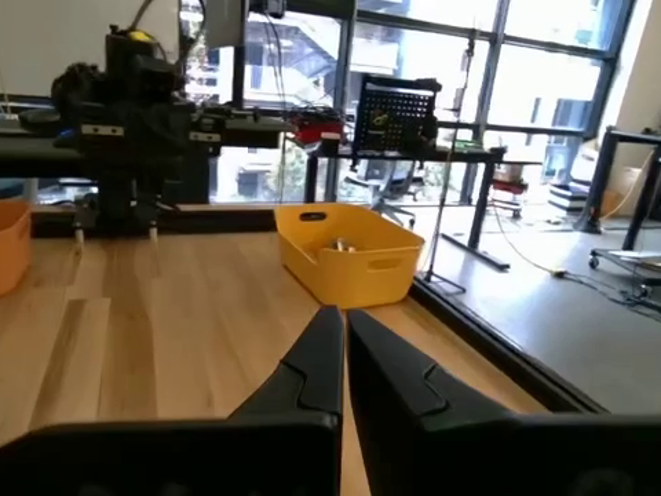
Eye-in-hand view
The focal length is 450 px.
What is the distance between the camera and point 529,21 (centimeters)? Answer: 410.4 cm.
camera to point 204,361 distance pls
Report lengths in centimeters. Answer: 40.8 cm.
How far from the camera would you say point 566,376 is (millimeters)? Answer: 1951 mm.
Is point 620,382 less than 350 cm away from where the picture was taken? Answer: Yep.
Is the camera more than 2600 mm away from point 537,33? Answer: Yep.
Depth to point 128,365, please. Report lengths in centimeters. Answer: 38.9 cm.
